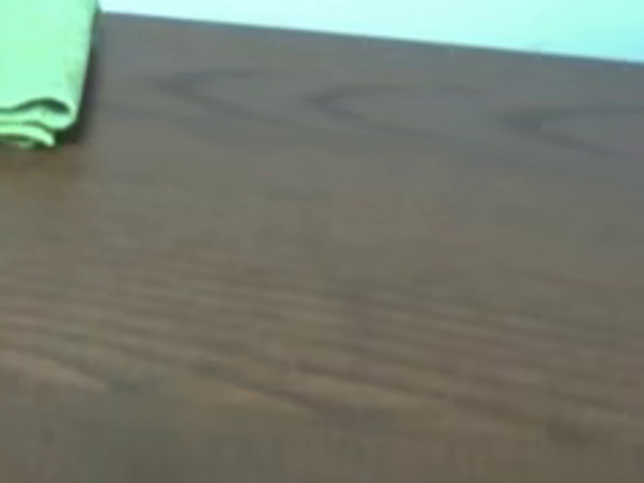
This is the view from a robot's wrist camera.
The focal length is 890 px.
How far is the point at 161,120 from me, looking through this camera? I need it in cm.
48.4cm
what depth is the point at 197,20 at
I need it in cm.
60.1cm
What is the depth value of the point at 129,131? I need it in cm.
47.0cm
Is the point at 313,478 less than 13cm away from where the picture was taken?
No
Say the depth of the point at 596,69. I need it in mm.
626mm
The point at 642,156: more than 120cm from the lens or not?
No
